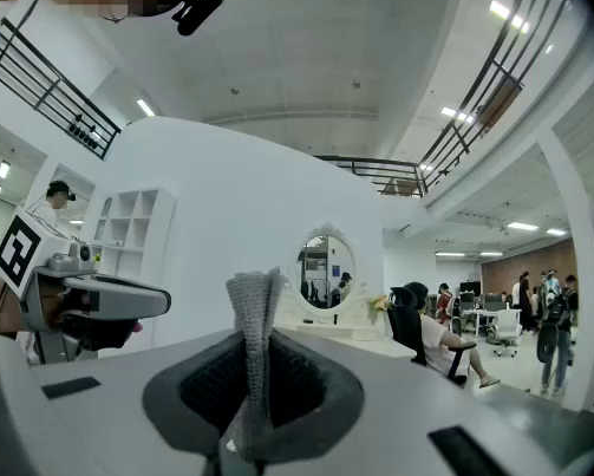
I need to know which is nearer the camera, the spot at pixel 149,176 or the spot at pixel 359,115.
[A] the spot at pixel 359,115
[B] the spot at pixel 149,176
B
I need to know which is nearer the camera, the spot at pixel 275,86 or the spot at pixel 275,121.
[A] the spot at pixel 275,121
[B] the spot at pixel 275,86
B
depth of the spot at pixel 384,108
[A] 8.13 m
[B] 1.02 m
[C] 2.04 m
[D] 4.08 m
D
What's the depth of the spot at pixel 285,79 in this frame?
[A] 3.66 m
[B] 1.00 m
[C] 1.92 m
A
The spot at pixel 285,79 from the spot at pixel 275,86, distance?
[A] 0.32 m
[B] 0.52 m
A
